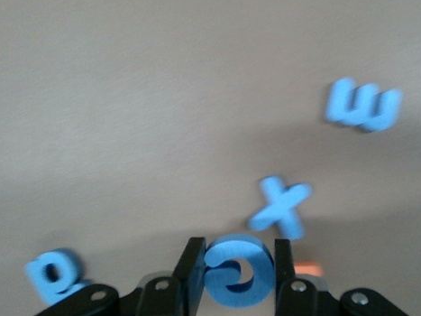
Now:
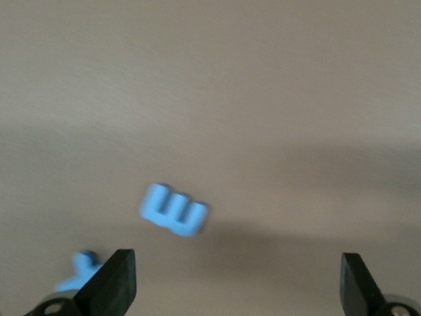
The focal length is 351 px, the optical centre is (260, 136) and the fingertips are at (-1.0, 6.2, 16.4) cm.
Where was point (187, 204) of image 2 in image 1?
[378, 93]
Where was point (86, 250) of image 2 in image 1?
[274, 176]
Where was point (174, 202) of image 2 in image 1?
[363, 95]
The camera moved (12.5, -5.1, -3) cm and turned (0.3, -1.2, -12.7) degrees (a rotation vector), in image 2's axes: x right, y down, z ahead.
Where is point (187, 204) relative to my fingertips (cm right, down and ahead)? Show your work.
In image 1: (378, 93)
Lens distortion: small
With the camera's turn undone = (378, 93) rotated by (-0.3, 1.2, 12.7) degrees = (393, 123)
Shift in x = 393 - 187 = 206 px
Pixels from centre = 393 - 260 = 133 px
Depth = (focal length · move right - pixels from centre · move ahead) / shift = (351 · 12.5 - 133 · (-3)) / 206 = (4387.5 - (-399)) / 206 = 4786.5 / 206 = 23.2 cm
Right of the camera = (x - centre x) · depth / focal length = (187 - 260) · 23.2 / 351 = -4.8 cm
Down from the camera = (y - centre y) · depth / focal length = (204 - 136) · 23.2 / 351 = 4.5 cm
From the fingertips = (right, down, depth) - fingertips = (-4.8, 4.5, 23.2) - (-1.0, 6.2, 16.4) = (-3.8, -1.7, 6.8) cm
Between the fingers? no
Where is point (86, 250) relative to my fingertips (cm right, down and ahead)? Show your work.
In image 1: (274, 176)
Lens distortion: small
With the camera's turn undone = (274, 176) rotated by (-0.3, 1.2, 12.7) degrees = (272, 181)
Shift in x = 272 - 86 = 186 px
Pixels from centre = 272 - 260 = 12 px
Depth = (focal length · move right - pixels from centre · move ahead) / shift = (351 · 12.5 - 12 · (-3)) / 186 = (4387.5 - (-36)) / 186 = 4423.5 / 186 = 23.8 cm
Right of the camera ≈ -12.0 cm
Down from the camera ≈ 7.8 cm
From the fingertips = (right, down, depth) - fingertips = (-12.0, 7.8, 23.8) - (-1.0, 6.2, 16.4) = (-11.0, 1.6, 7.4) cm
Between the fingers? no
